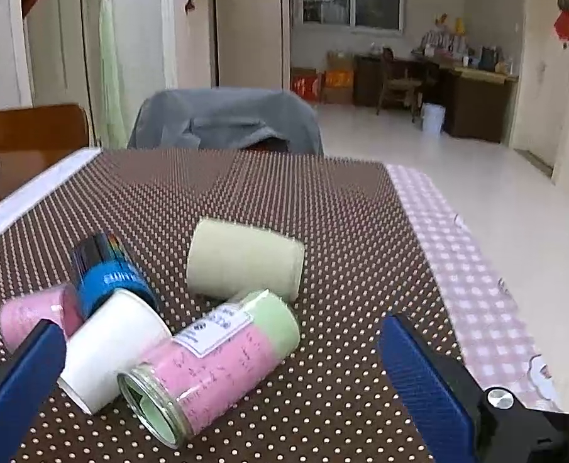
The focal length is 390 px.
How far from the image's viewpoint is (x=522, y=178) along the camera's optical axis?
2.774 meters

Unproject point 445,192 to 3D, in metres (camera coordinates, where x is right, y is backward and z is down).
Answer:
(1.078, -2.420, -0.241)

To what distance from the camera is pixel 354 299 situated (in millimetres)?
401

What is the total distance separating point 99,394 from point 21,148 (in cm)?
98.3

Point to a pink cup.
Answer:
(33, 316)

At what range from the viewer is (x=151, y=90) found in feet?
7.332

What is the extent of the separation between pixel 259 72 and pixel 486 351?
12.258 feet

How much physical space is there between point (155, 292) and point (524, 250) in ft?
6.787

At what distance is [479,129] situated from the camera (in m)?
3.529

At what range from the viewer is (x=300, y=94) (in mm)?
4608

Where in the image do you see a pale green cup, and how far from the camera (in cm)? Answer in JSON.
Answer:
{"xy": [246, 260], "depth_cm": 35.0}

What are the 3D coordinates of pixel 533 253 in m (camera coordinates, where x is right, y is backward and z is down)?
(1.386, -1.821, 0.135)

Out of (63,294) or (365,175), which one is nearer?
(63,294)

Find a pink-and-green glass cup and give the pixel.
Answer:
(215, 367)

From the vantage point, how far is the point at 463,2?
4080mm

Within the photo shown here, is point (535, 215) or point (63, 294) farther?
point (535, 215)

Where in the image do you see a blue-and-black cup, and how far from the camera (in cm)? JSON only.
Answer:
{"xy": [108, 272], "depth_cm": 31.1}

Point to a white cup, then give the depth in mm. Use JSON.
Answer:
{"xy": [111, 351], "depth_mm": 247}

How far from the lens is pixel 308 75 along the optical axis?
14.981ft

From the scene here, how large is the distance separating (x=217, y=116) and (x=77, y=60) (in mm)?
1666

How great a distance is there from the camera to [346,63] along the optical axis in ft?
14.988

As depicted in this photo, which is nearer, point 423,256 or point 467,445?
point 467,445
